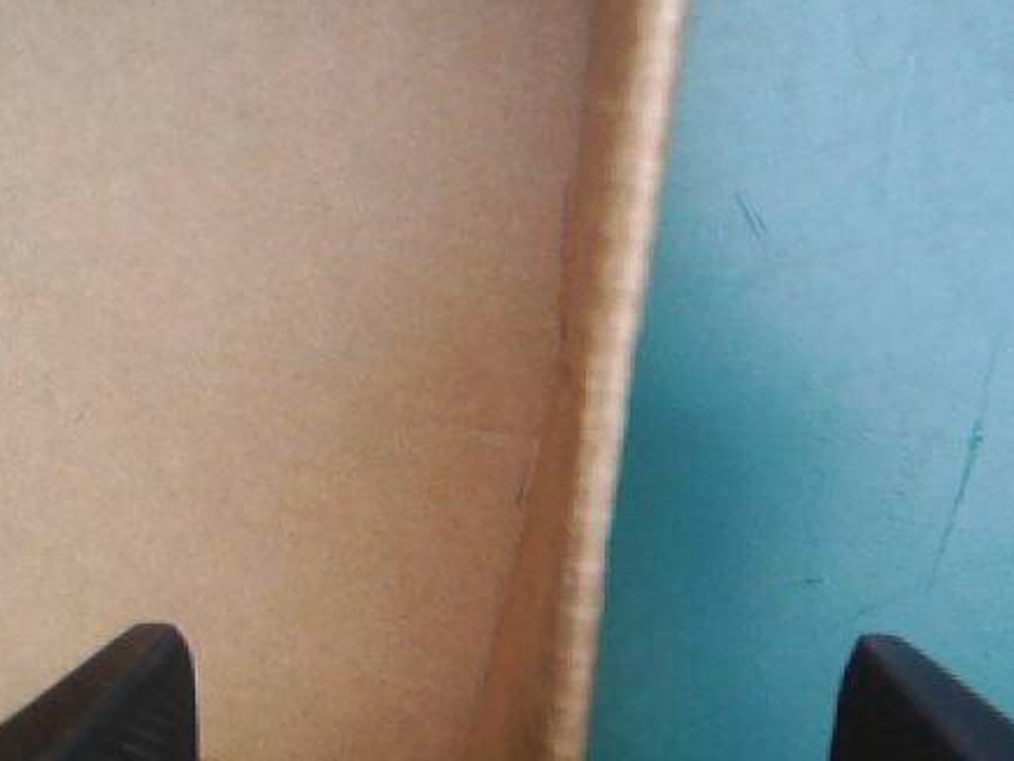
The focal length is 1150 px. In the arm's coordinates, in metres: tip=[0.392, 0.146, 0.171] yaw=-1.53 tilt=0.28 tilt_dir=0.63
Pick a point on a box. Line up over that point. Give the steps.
Box: at (208, 236)
Going straight down, the gripper lands at: (583, 530)
Gap right in the picture: about -0.068 m
Gap up in the picture: about 0.051 m
Picture right, in the arm's axes = (cos(yaw), sin(yaw)) = (cos(-1.53), sin(-1.53)) = (0.041, -0.999)
Picture up, in the arm's axes = (-sin(yaw), cos(yaw)) = (0.999, 0.041)
Move = gap right * picture right + gap up * picture up = -0.068 * (0.041, -0.999) + 0.051 * (0.999, 0.041) = (0.048, 0.070) m
Target = tip + move = (0.392, 0.146) + (0.048, 0.070) = (0.440, 0.216) m
Distance to move = sqrt(0.048^2 + 0.070^2) = 0.085 m
Lined up before the move (within 0.02 m)? 0.085 >= 0.02, so no
